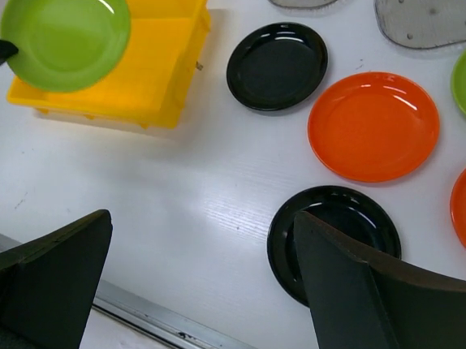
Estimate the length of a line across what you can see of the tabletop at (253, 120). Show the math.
Actual size ≈ 49.3 cm
Edges: (169, 308), (303, 11)
Size in the image = √((303 - 169)² + (308 - 11)²) = 326 px
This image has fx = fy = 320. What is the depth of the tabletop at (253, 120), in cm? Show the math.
Depth = focal length × actual size / size in the image = 320 × 49.3 / 326 = 48.4 cm
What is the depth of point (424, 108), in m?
0.391
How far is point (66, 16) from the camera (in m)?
0.376
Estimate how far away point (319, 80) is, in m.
0.444
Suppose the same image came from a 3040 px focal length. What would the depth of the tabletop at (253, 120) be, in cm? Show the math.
Depth = focal length × actual size / size in the image = 3040 × 49.3 / 326 = 459.7 cm
